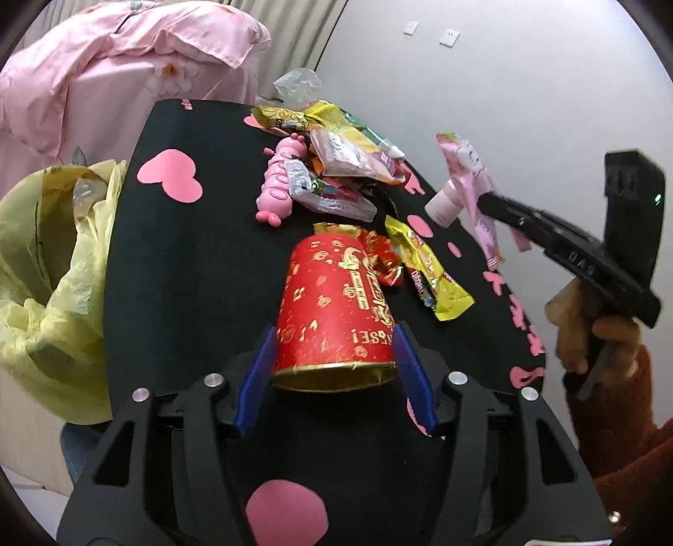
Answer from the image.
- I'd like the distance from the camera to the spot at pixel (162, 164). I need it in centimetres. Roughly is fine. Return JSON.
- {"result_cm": 20}
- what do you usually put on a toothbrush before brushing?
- toothpaste
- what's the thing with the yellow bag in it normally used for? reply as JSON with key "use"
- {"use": "holding trash"}
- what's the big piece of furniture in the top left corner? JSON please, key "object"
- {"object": "bed"}
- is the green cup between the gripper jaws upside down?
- The cup between the jaws is red, not green, and it does look upside down.
